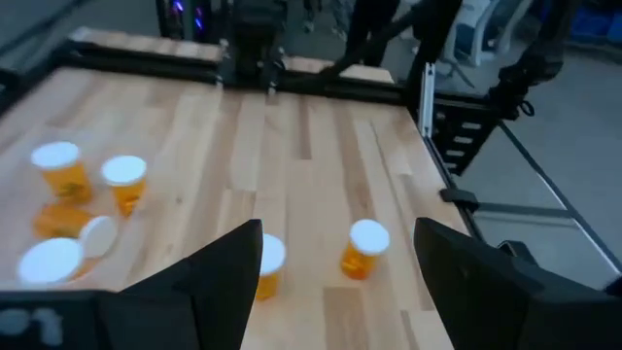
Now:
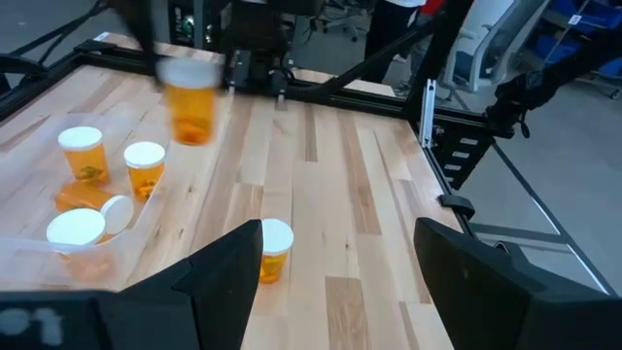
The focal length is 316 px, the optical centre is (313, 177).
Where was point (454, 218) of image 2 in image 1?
[456, 213]
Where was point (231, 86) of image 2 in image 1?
[219, 81]
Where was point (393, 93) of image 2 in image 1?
[390, 79]
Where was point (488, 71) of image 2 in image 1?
[490, 43]
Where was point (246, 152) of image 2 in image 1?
[236, 154]
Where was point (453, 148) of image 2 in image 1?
[455, 133]
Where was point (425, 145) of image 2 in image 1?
[425, 134]
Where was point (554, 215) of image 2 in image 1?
[560, 190]
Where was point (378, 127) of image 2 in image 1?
[375, 117]
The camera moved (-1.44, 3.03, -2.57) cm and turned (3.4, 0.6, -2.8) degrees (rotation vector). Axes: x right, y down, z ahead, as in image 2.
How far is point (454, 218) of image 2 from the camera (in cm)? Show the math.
Match in image 1: (456, 213)
Lens distortion: small
With the camera's turn undone = (456, 213) rotated by (-3.4, -0.6, 2.8) degrees = (451, 239)
Parallax in y = 239 - 218 = 21 px
Pixels from centre = 239 - 177 = 62 px
Depth = (focal length × move down - pixels from centre × move ahead) / parallax = (316 × 3.03 - 62 × (-2.57)) / 21 = (957.48 - (-159.34)) / 21 = 1116.82 / 21 = 53.2 cm
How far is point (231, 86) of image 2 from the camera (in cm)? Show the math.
Match in image 1: (219, 81)
Lens distortion: small
With the camera's turn undone = (219, 81) rotated by (-3.4, -0.6, 2.8) degrees = (221, 96)
Parallax in x = 221 - 231 = -10 px
Pixels from centre = 221 - 313 = -92 px
Depth = (focal length × move right - pixels from centre × move ahead) / parallax = (316 × (-1.44) - (-92) × (-2.57)) / (-10) = (-455.04 - 236.44) / (-10) = -691.48 / (-10) = 69.1 cm
